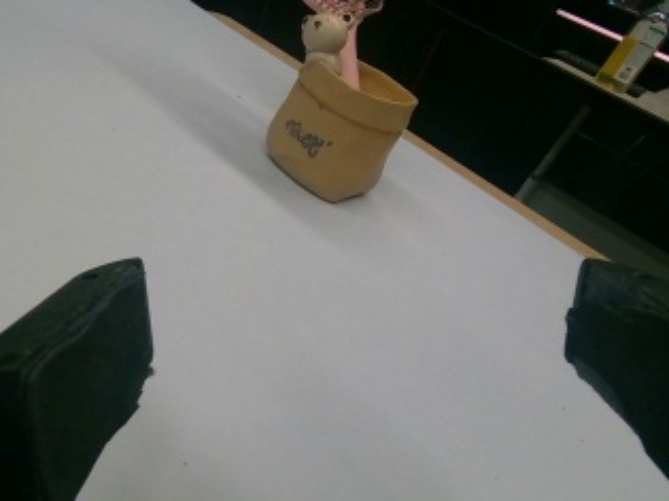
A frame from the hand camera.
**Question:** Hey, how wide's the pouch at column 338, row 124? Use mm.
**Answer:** Something like 76 millimeters.

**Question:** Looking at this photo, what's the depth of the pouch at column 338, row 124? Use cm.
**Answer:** Approximately 28.3 centimeters.

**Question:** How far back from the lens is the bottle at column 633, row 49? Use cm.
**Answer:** Depth: 109.9 centimeters.

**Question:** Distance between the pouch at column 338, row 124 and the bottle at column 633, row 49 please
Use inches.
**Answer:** Close to 46.3 inches.

